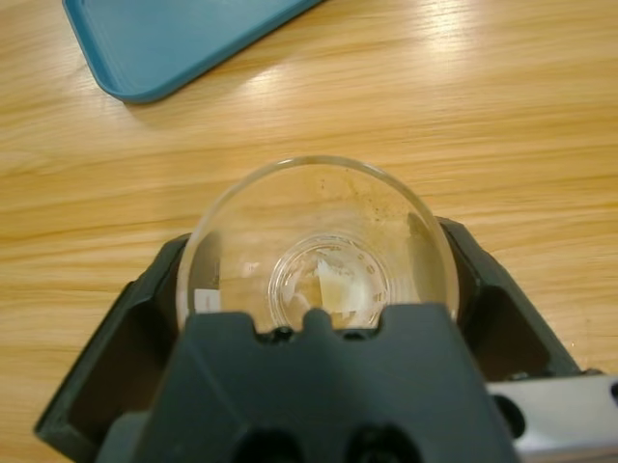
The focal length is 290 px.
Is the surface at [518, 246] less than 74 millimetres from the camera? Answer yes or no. no
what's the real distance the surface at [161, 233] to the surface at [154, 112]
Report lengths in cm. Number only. 8.4
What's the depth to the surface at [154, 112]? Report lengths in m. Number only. 0.189
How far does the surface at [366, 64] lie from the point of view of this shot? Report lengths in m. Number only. 0.177
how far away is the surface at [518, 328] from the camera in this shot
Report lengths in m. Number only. 0.073
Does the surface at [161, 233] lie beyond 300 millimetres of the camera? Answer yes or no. no
